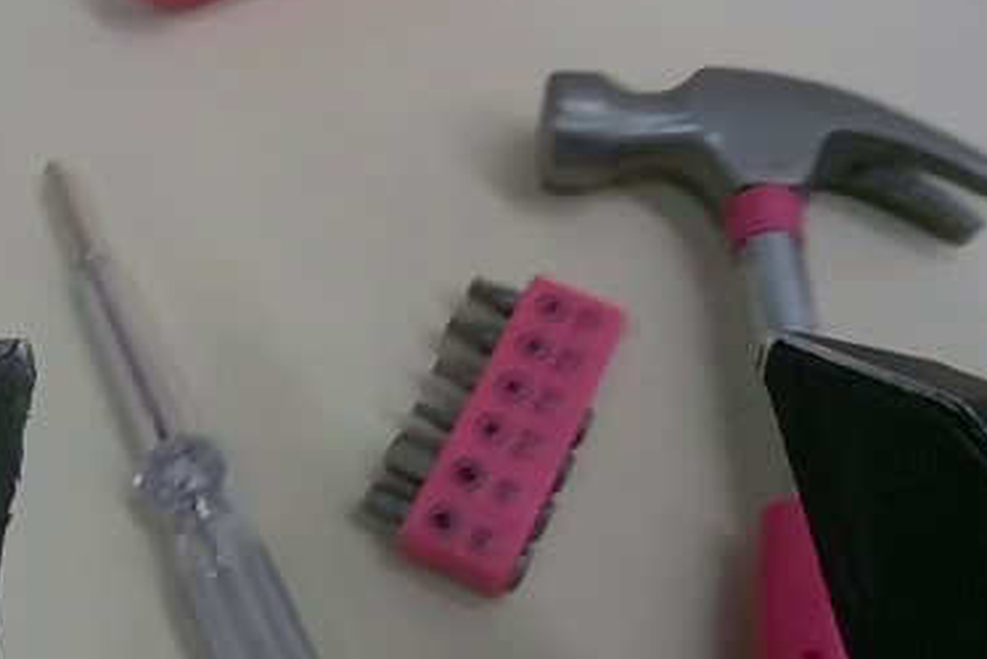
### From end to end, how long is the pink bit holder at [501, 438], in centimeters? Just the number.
5.0

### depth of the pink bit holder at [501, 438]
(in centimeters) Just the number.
15.5

